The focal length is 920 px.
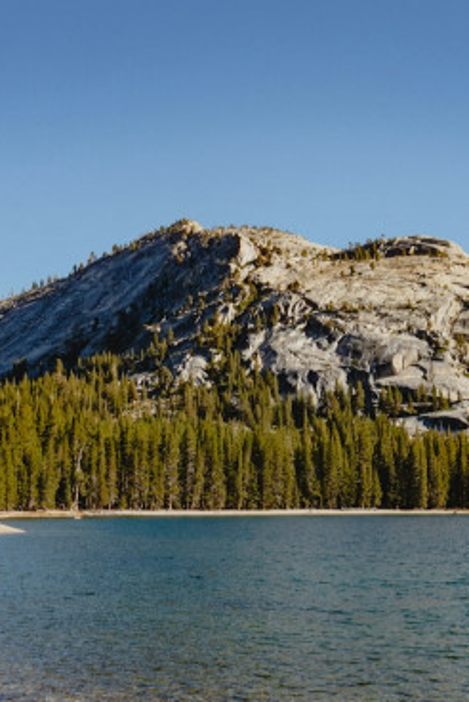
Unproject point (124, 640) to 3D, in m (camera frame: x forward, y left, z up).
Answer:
(42.78, 5.01, -13.45)

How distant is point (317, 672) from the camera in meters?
34.7

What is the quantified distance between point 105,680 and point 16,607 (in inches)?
835

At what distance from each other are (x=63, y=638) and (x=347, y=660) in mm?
13969

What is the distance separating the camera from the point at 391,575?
74.1 m

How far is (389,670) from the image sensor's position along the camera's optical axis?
35021 millimetres

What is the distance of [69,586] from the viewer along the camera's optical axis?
211ft

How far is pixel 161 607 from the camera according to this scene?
53.7m

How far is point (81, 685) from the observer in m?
33.2

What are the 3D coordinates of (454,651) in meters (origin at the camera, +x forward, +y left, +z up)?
(39.64, -9.59, -13.17)

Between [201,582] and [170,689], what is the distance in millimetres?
35019

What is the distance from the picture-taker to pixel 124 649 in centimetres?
4030

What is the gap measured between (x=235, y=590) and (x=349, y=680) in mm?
29776

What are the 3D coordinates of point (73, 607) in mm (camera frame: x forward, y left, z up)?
(53608, 9222, -14947)

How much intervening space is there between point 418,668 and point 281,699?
7.55m

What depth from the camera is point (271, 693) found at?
31454 mm

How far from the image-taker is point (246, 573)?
7464 cm
